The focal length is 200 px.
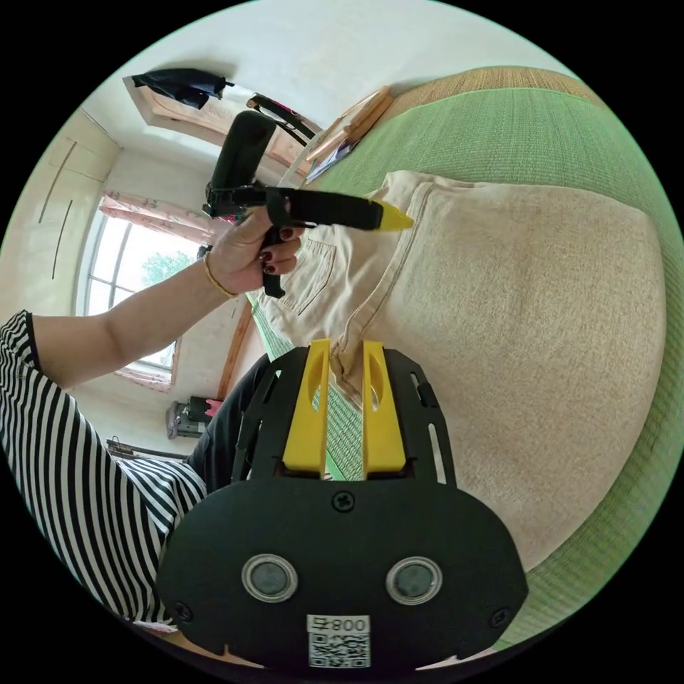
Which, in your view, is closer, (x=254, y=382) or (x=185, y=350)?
(x=254, y=382)

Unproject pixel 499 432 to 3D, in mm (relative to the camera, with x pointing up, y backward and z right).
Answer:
(-64, -120, 117)

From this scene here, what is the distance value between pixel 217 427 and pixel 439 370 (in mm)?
506

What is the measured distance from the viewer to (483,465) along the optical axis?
0.12 m

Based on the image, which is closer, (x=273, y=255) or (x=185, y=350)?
(x=273, y=255)

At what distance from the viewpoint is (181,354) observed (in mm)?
3175

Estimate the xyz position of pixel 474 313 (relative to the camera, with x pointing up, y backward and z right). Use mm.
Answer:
(30, -155, 112)

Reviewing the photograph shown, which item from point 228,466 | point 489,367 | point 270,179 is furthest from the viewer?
point 270,179

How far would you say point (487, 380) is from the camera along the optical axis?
13.6 centimetres

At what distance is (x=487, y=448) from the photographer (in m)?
0.12

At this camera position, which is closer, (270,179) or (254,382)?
(254,382)

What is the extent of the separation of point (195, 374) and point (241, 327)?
1.47 metres

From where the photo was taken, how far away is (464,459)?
0.13m

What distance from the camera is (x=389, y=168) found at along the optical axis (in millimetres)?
346

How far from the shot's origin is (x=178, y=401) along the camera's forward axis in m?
3.48

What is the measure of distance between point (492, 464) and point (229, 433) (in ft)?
1.63

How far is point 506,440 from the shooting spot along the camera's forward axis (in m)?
0.11

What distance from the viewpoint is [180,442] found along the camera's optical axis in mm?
3115

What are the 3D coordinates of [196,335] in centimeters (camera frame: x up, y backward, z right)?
(22.3, -321.9, -286.9)

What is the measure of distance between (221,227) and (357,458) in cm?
386.3

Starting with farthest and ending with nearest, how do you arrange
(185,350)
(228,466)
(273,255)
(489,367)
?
(185,350), (228,466), (273,255), (489,367)

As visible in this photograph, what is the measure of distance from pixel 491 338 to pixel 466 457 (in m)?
0.10

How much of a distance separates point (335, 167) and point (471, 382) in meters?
0.90
